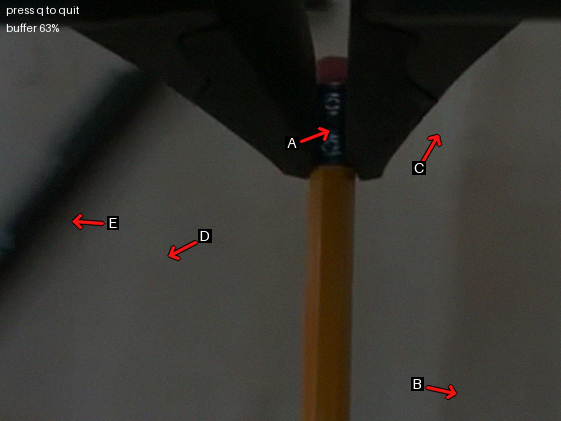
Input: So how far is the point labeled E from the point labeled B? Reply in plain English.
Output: About 11.0 centimeters apart.
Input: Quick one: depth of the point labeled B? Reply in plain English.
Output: Estimated at 14.7 centimeters.
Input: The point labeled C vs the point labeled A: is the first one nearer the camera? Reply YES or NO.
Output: NO
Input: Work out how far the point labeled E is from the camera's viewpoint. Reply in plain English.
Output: The point labeled E sits about 17.5 centimeters away.
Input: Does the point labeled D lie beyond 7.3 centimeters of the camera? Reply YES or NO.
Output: YES
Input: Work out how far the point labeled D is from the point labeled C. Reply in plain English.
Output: 7.7 centimeters
